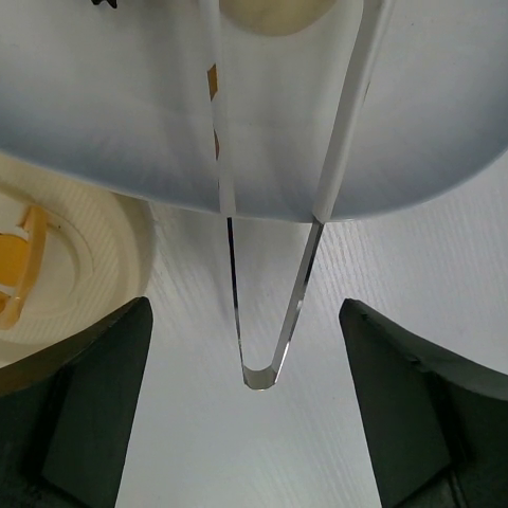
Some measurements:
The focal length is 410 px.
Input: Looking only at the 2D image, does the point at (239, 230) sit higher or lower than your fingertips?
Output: higher
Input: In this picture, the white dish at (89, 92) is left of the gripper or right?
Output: left
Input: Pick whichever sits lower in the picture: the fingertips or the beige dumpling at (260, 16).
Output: the fingertips
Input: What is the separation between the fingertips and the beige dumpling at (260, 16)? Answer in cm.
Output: 11.7
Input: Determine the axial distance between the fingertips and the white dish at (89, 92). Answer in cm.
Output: 8.4
